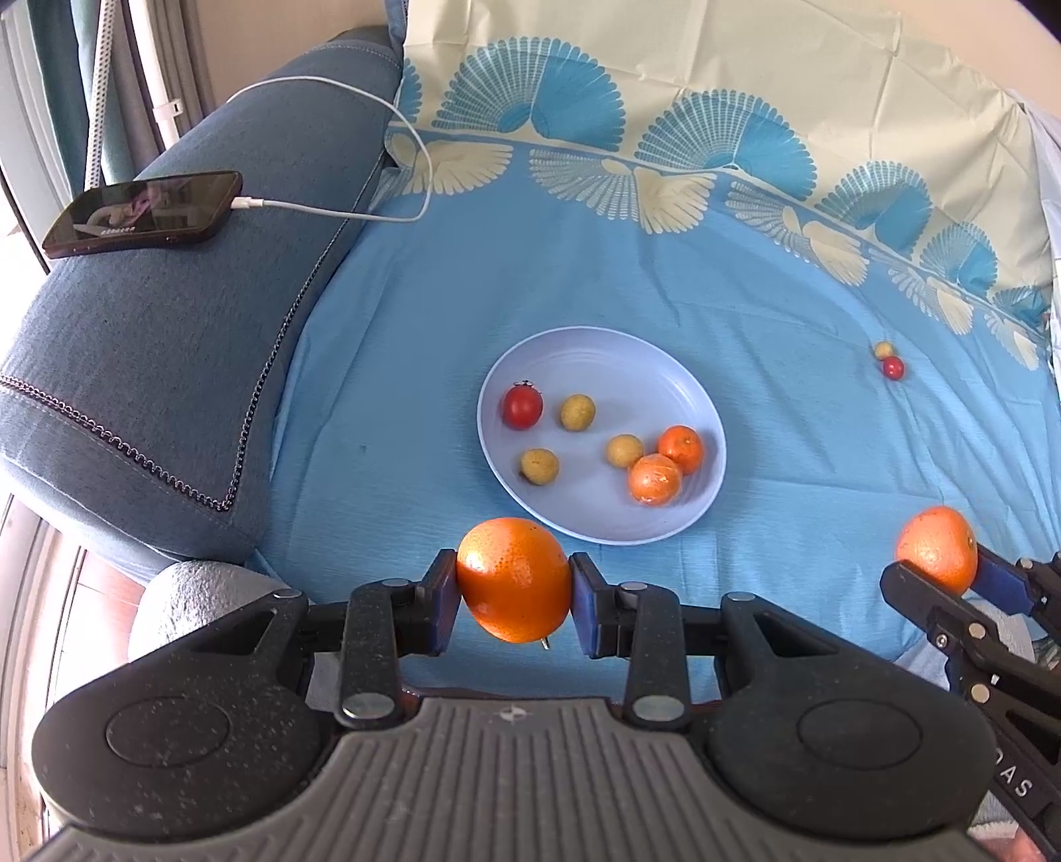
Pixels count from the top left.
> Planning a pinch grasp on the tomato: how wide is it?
3.1 centimetres
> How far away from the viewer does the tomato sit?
36.1 centimetres
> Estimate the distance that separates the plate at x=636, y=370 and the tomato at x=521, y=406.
11.5 centimetres
